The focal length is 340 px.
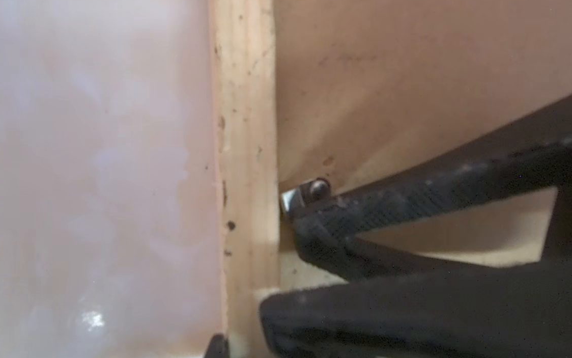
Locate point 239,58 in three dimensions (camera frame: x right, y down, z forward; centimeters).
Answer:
(-1.1, -2.6, 7.7)

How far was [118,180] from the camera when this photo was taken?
0.093 meters

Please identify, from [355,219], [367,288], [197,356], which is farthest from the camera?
[197,356]

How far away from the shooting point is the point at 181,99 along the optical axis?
9.4 cm

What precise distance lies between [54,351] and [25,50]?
8.1cm

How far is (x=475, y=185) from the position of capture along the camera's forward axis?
7.6cm

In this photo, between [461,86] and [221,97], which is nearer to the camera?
[221,97]

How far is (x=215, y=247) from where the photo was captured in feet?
0.343

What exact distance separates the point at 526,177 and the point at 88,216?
0.349 ft

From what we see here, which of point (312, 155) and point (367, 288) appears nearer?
point (367, 288)

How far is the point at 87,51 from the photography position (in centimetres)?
8.5

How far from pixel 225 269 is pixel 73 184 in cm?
4.9

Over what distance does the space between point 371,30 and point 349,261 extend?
0.210ft

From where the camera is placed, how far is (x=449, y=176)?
0.251 feet

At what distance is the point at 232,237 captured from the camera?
3.34 inches

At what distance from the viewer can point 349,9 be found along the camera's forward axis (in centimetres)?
10.1

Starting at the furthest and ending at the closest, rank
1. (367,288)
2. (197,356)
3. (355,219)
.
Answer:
(197,356), (355,219), (367,288)

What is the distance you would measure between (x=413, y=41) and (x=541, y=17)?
0.047 meters

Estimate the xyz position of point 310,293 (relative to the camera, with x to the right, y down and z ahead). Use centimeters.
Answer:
(0.4, 2.1, 6.9)

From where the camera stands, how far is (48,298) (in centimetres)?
9.4

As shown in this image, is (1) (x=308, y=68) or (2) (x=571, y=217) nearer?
(2) (x=571, y=217)

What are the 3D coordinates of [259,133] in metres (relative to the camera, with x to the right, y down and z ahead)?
(-0.007, -0.011, 0.082)
